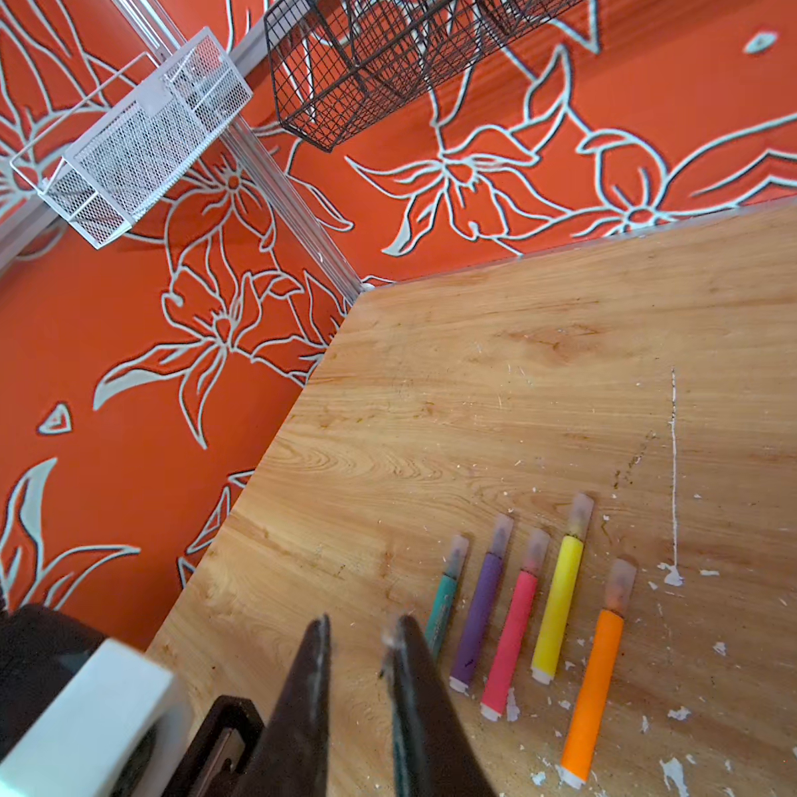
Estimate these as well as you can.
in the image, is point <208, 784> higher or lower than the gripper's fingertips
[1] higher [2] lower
[2] lower
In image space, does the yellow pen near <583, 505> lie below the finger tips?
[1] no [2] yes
[1] no
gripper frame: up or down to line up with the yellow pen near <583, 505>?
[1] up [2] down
[2] down
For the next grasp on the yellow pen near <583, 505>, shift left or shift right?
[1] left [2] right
[2] right
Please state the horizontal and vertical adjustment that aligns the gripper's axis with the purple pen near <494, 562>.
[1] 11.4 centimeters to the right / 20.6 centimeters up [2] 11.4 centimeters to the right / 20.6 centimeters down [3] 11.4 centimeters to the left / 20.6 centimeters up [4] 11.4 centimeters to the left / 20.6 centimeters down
[2] 11.4 centimeters to the right / 20.6 centimeters down
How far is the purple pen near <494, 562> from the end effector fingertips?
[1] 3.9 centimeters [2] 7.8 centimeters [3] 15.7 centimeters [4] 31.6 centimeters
[4] 31.6 centimeters
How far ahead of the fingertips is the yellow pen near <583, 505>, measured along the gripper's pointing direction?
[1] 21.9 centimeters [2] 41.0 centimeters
[1] 21.9 centimeters
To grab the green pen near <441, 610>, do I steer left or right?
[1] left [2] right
[2] right
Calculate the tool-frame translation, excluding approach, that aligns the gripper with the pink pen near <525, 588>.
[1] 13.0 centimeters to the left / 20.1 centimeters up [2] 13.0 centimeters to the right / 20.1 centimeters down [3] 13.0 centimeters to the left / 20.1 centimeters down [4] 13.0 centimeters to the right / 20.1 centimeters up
[2] 13.0 centimeters to the right / 20.1 centimeters down
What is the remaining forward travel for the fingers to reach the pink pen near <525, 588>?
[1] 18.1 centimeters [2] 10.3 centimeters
[1] 18.1 centimeters
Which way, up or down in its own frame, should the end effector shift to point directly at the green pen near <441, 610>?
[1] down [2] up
[1] down
